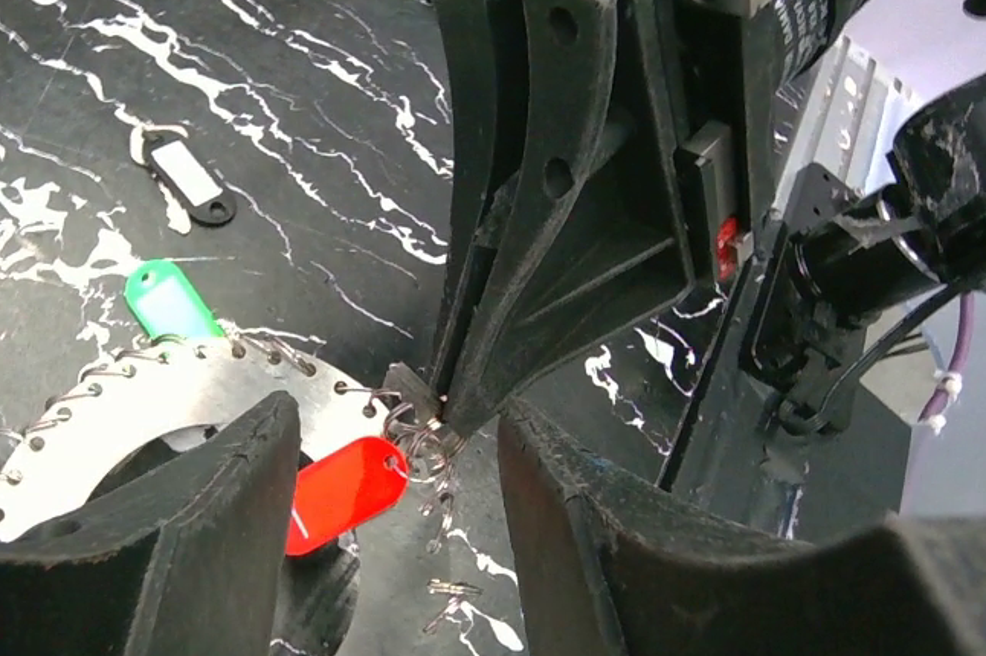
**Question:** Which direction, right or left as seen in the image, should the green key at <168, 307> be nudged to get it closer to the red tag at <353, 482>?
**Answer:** right

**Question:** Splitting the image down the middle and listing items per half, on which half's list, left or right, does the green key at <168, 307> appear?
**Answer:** left

